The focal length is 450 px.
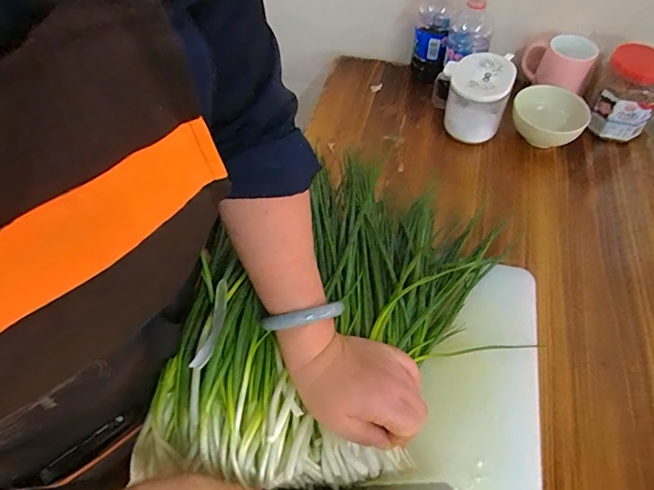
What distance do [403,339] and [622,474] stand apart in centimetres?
26.6

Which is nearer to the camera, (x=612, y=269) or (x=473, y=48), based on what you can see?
(x=612, y=269)

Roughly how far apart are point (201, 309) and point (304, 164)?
6.55 inches

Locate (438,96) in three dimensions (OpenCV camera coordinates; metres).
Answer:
(0.191, -0.250, 0.748)

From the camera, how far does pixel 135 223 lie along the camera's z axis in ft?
0.687

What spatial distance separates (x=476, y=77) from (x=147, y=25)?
598mm

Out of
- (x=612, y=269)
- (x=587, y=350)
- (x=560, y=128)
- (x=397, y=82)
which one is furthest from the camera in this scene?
(x=397, y=82)

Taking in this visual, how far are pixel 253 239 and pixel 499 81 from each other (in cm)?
48.9

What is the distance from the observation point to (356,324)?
44.6 centimetres

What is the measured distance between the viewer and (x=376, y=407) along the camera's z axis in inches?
14.19

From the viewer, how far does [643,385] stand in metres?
0.470

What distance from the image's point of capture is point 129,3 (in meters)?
0.170

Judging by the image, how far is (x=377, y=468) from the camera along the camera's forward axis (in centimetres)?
38.2

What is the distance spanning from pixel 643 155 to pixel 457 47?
13.94 inches

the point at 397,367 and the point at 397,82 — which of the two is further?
the point at 397,82

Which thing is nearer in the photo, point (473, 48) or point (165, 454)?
point (165, 454)

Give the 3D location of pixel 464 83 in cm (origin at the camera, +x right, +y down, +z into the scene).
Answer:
(20.8, -24.1, 65.9)

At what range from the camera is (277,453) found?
1.195ft

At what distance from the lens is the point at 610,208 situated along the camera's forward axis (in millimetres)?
622

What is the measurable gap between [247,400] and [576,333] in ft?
1.306

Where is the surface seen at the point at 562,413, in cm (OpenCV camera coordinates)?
(25.9, 18.4, 45.4)

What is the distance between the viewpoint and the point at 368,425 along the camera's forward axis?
371mm

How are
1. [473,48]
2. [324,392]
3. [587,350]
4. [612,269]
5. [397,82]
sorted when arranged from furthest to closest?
[397,82] → [473,48] → [612,269] → [587,350] → [324,392]
